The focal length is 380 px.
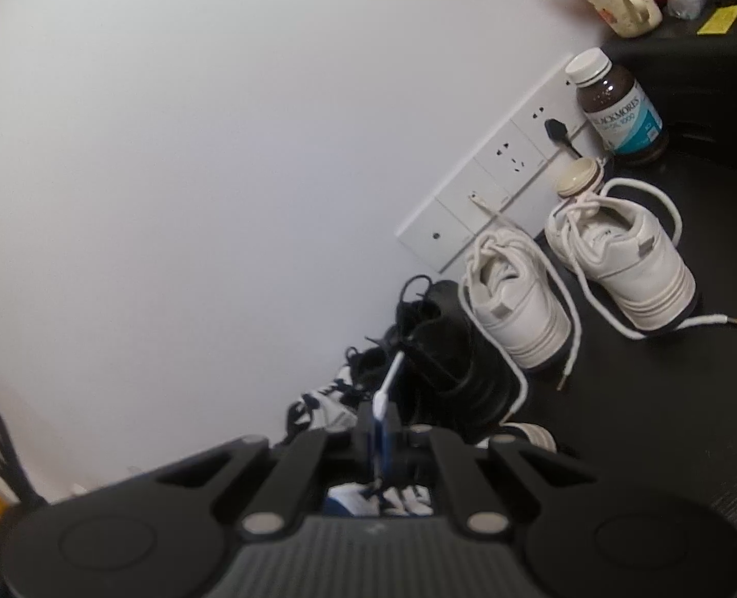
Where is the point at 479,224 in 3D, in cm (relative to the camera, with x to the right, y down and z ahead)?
(16.7, -11.4, 55.5)

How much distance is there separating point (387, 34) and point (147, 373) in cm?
74.3

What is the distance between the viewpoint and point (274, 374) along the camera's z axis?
2.214 ft

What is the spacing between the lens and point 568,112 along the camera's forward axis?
469mm

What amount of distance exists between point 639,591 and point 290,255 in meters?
0.588

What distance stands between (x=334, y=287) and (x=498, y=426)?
1.104 feet

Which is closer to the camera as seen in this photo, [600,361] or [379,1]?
[600,361]

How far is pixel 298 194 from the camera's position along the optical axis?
546mm

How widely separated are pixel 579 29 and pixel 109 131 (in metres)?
0.765

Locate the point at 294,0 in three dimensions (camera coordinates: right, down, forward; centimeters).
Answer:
(-10.6, -43.2, 41.6)

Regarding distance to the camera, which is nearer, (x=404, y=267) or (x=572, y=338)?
(x=572, y=338)

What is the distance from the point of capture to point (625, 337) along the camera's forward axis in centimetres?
30.6

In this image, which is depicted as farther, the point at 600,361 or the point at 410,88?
the point at 410,88

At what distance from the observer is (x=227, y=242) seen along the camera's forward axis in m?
0.576

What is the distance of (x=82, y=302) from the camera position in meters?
0.609

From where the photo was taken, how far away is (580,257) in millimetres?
309

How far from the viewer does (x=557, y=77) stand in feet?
1.467

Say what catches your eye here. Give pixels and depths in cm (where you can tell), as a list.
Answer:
- lace (381, 402)
- white shoes (520, 306): 35.4 cm
- counter (679, 409): 22.0 cm
